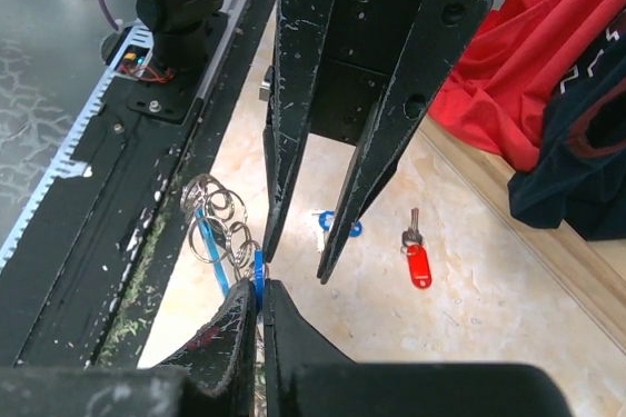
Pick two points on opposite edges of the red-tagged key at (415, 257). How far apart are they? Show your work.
Actual size ≈ 7.2 cm
Edges: (409, 225), (422, 288)
Size in pixels = sqrt((422 - 409)^2 + (288 - 225)^2) = 64 px
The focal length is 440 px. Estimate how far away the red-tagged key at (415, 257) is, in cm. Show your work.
Distance from the camera = focal length * actual size / size in pixels = 440 * 7.2 / 64 = 49.5 cm
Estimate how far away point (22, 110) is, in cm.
50.2
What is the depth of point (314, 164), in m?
0.51
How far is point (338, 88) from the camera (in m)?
0.19
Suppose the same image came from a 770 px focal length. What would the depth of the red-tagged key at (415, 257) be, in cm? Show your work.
Distance from the camera = focal length * actual size / size in pixels = 770 * 7.2 / 64 = 86.6 cm
